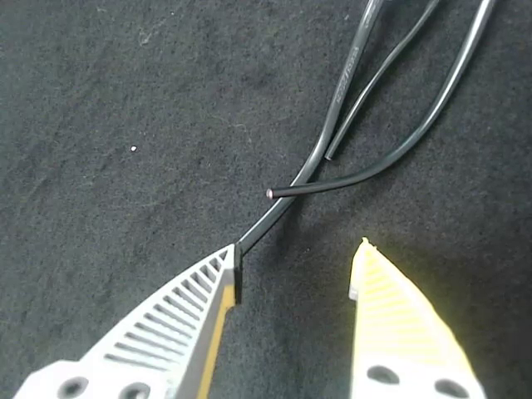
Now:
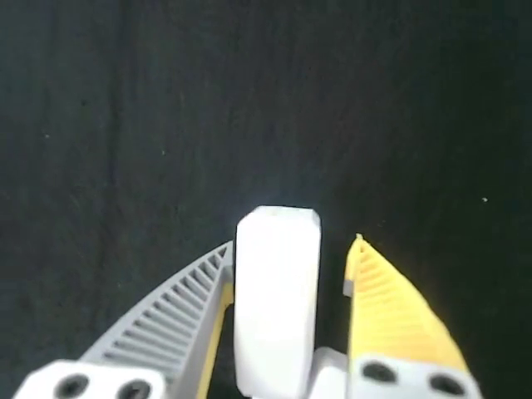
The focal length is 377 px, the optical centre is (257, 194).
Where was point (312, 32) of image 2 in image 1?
out of view
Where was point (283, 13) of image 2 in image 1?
out of view
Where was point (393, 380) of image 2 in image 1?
on the gripper
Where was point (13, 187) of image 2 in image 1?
out of view
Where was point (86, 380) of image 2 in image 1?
on the gripper
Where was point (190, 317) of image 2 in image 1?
moved
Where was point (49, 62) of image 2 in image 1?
out of view
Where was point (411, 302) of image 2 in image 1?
on the gripper
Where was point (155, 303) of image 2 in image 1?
on the gripper
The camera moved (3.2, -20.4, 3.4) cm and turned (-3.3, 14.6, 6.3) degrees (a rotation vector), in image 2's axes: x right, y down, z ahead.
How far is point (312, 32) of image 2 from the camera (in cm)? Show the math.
In image 1: out of view, so can't triangulate
Depth by eye ≈ 13.6 cm
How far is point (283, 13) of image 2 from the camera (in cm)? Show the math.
In image 1: out of view, so can't triangulate
Depth by eye ≈ 13.7 cm
